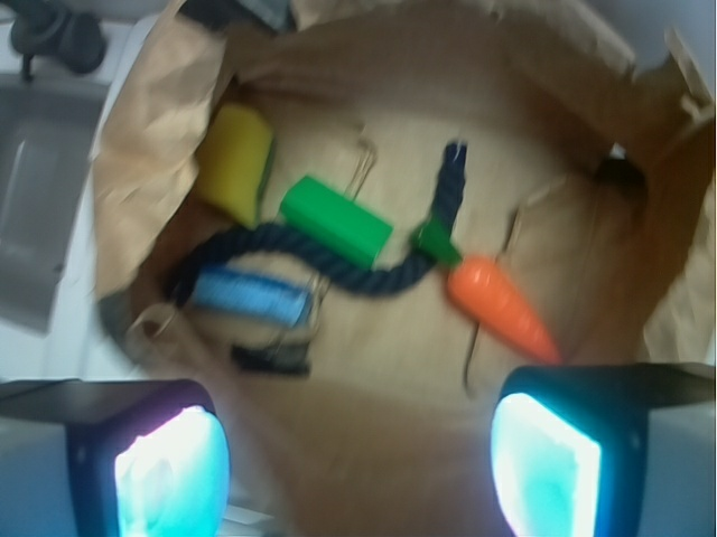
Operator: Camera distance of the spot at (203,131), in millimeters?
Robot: 134 mm or so.
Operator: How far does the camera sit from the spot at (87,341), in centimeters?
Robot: That's 23 cm.
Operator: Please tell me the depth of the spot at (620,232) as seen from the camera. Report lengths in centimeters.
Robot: I'd estimate 21 cm.
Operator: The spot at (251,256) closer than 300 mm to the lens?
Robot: Yes
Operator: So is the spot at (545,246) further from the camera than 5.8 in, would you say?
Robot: Yes
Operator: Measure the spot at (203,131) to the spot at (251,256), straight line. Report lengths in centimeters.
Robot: 10 cm
